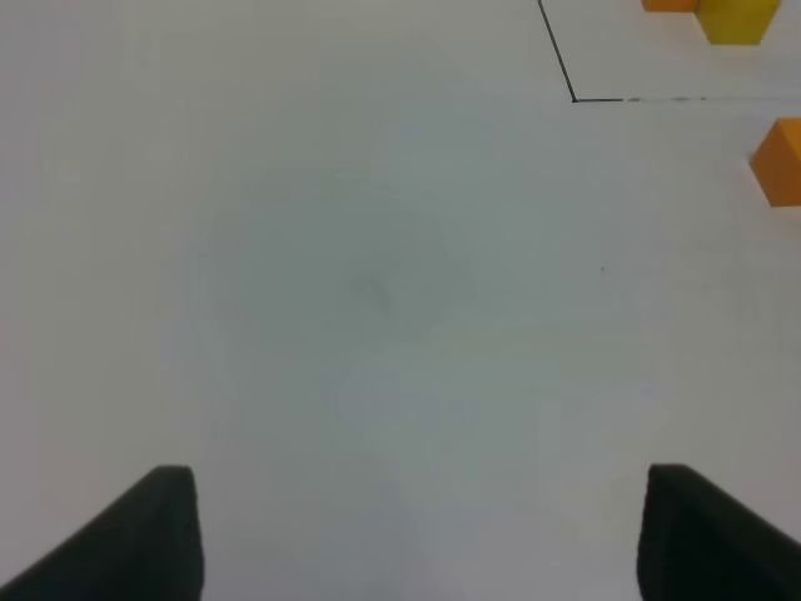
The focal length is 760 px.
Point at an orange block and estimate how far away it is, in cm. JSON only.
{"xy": [777, 159], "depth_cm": 46.8}
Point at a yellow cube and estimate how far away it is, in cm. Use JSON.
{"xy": [730, 21], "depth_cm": 54.6}
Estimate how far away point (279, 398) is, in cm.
36.9
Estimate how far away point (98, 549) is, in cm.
9.4
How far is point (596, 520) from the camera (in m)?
0.103
